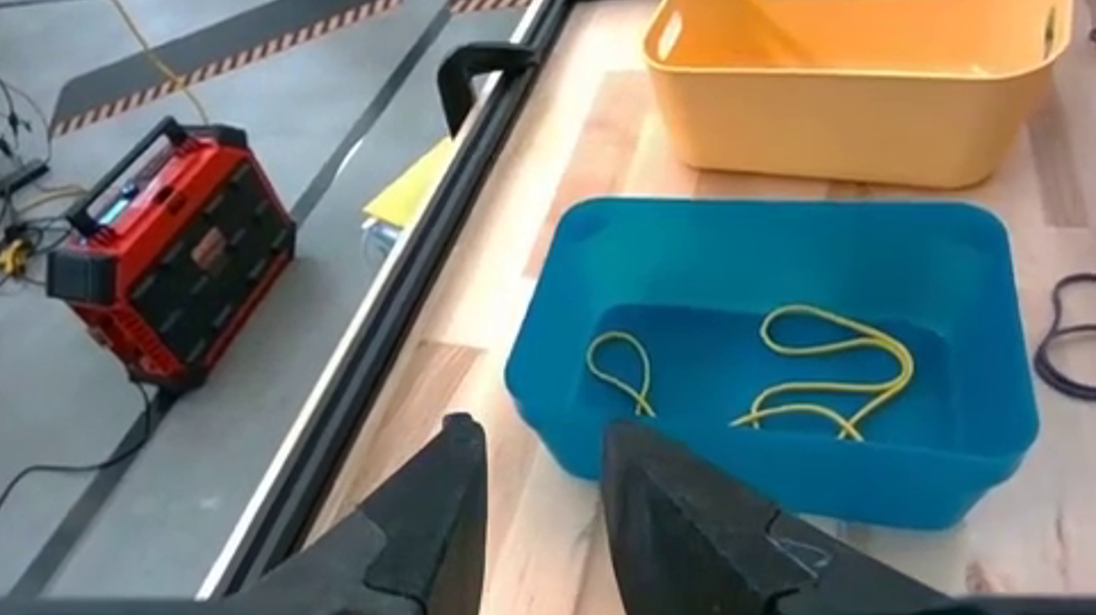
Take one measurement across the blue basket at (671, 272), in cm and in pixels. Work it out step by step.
True size ≈ 18.7 cm
Opposite edges: (509, 359), (1026, 367)
Apparent size = sqrt((1026 - 509)^2 + (367 - 359)^2) = 517 px
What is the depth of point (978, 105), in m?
0.346
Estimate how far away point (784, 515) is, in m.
0.073
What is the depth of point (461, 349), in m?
0.412
